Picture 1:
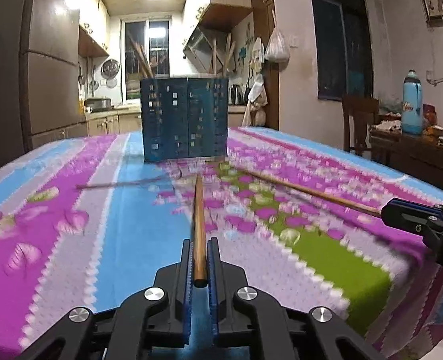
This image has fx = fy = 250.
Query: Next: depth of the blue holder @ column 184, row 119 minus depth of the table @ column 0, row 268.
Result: I'd say 26.3 centimeters.
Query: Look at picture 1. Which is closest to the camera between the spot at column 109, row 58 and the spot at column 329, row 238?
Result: I'd say the spot at column 329, row 238.
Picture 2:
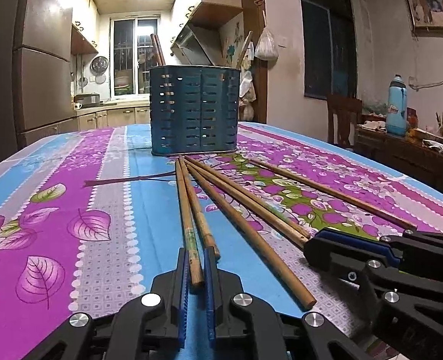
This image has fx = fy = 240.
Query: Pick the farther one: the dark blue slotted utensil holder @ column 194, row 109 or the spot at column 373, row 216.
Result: I'd go with the dark blue slotted utensil holder @ column 194, row 109.
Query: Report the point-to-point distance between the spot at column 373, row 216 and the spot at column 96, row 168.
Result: Estimated: 34.0 centimeters.
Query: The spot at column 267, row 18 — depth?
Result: It's roughly 142.3 centimeters from the lens.
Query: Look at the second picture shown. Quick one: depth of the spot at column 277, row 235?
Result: Maybe 16.4 centimeters.
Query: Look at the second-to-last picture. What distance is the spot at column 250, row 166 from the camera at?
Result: 37.6 centimeters from the camera.
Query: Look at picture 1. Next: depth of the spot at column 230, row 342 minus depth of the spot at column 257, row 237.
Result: Estimated -11.7 centimeters.
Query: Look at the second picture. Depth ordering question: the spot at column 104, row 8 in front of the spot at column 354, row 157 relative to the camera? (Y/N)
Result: N.
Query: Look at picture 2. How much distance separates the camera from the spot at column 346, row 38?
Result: It's about 182.4 centimeters away.
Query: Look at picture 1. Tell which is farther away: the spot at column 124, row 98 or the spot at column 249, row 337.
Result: I think the spot at column 124, row 98.
